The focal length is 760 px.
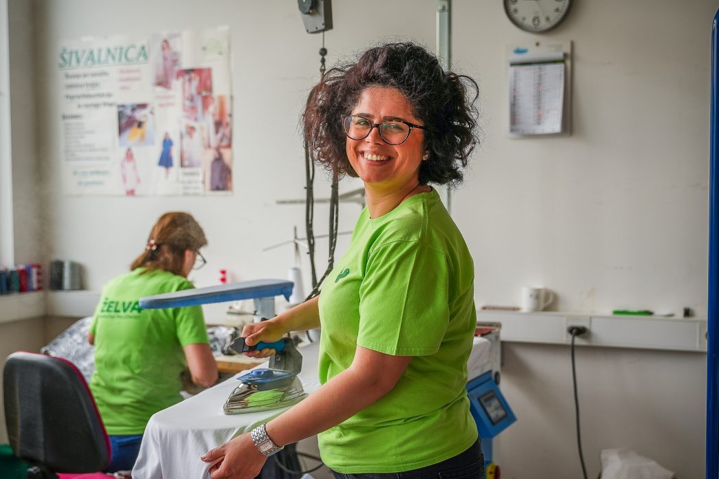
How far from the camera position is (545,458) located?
2823 mm

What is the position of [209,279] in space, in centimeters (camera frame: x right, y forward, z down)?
(-65, 329, 17)

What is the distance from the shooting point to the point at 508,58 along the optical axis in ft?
9.02

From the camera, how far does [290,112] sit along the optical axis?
3.13m

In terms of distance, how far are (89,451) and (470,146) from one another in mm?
1284

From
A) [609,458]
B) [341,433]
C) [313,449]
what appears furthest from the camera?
[313,449]

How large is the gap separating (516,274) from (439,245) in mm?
1743

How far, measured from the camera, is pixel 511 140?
9.18 ft

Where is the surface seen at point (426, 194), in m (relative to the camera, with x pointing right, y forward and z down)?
(0.11, 1.22, -0.07)

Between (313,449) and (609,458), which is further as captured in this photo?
(313,449)

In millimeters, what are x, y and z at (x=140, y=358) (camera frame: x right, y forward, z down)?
(-646, 2233, 350)

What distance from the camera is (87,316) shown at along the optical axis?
346 centimetres

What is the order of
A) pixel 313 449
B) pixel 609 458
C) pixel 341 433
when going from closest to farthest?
1. pixel 341 433
2. pixel 609 458
3. pixel 313 449

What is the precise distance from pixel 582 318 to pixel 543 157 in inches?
23.1

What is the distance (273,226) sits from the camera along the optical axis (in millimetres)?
3177

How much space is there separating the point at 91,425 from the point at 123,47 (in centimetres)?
201

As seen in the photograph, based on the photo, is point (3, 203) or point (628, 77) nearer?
point (628, 77)

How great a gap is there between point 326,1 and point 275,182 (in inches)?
51.3

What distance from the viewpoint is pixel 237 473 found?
113cm

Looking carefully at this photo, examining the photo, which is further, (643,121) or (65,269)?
(65,269)

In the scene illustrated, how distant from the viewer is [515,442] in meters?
2.86

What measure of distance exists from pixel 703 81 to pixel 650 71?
0.17 m

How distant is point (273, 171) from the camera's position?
125 inches
